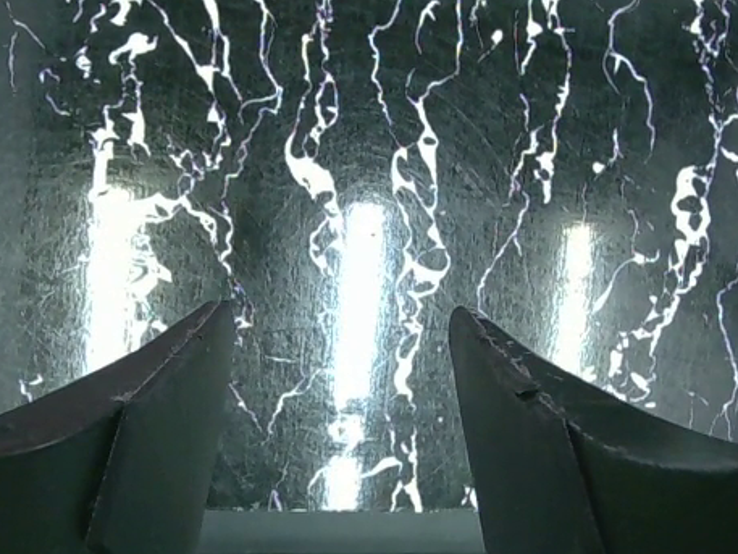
The range from the camera to the spot at 262,467 is 33.0 cm.
The spot at 677,310 is at a depth of 36.8 cm.
Measured in 3D, the distance from the spot at 444,459 to the spot at 677,310 is 15.9 cm.
The actual distance between the spot at 222,283 and the spot at 467,273 is close to 12.8 cm.
The distance from the camera to the spot at 89,147 is 29.0 cm.
The estimated depth of the spot at 467,273 from the camera is 33.8 cm.
